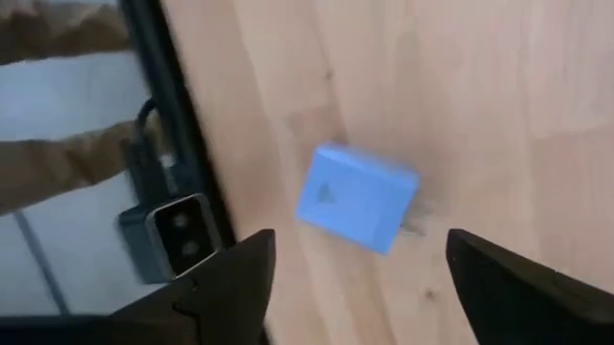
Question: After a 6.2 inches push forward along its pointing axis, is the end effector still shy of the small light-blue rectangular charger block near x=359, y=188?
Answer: no

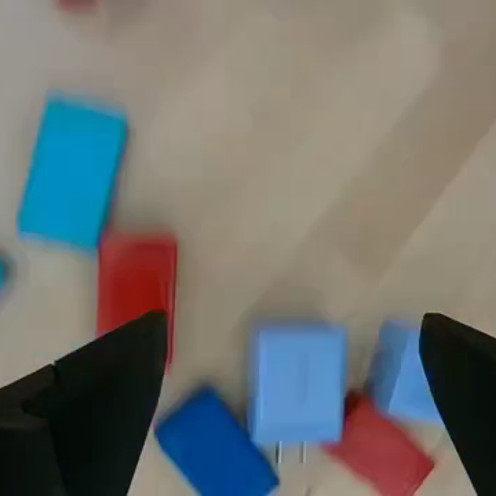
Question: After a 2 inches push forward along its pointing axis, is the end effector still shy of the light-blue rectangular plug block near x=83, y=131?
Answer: yes

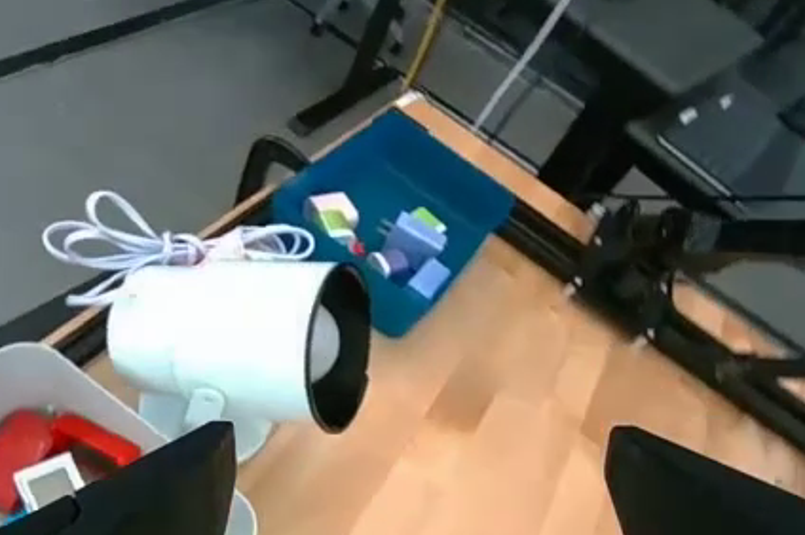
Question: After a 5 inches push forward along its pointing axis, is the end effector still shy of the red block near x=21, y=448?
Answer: yes

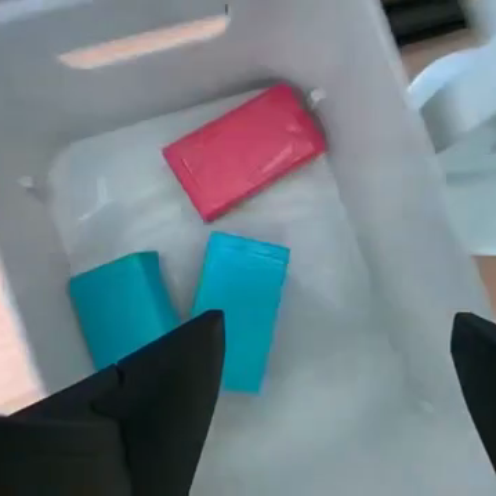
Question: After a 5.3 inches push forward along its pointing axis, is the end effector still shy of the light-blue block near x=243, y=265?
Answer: no

